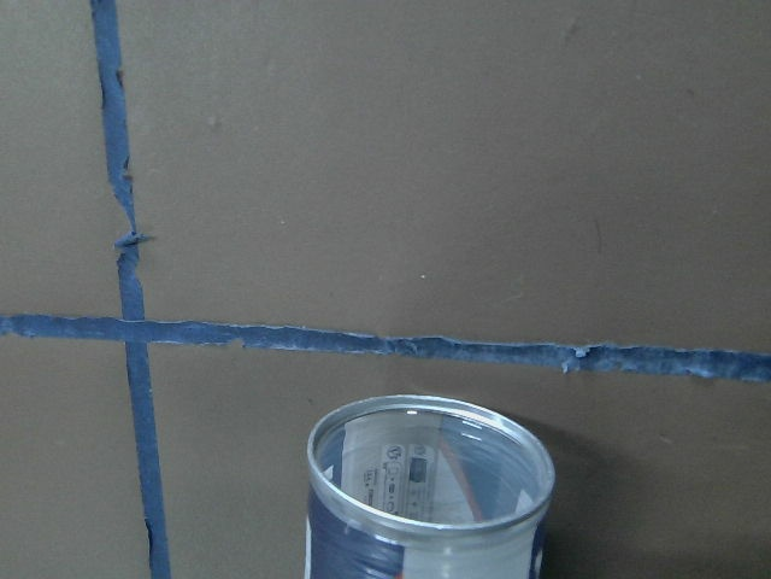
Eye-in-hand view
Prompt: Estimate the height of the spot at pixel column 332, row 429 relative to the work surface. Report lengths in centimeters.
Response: about 2.7 centimetres

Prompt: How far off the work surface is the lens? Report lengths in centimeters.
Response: about 19.7 centimetres

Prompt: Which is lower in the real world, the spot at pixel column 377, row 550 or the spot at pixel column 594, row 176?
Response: the spot at pixel column 594, row 176

